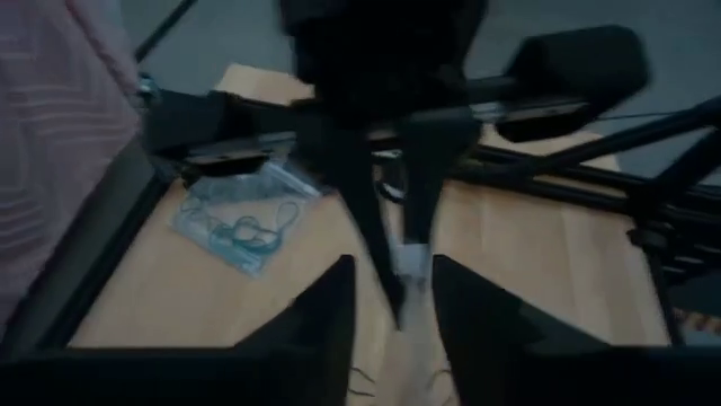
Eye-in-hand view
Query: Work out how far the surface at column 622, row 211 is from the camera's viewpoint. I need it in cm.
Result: 58.1cm
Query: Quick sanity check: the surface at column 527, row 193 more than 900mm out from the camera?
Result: No
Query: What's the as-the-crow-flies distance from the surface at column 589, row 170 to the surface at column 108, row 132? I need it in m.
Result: 1.323m
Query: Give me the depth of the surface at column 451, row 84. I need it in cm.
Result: 13.9cm
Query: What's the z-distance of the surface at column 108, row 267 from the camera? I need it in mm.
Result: 452mm
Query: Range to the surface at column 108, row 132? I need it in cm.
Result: 115.3cm
